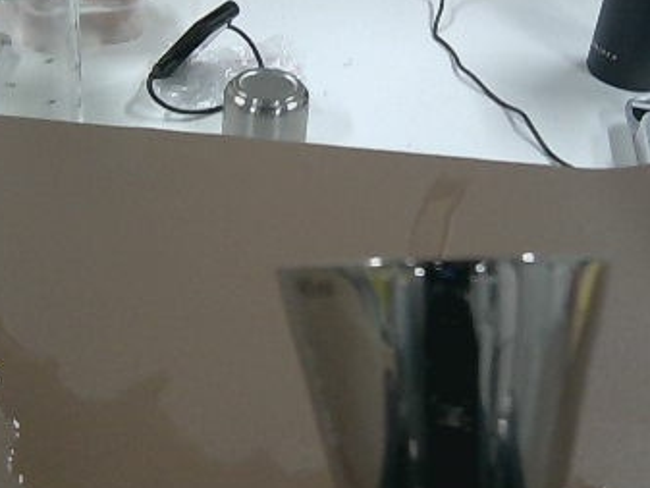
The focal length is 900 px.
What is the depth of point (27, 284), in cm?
33.7
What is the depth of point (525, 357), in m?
0.12
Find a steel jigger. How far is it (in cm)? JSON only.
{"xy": [440, 402], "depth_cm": 12.0}
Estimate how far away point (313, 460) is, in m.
0.28
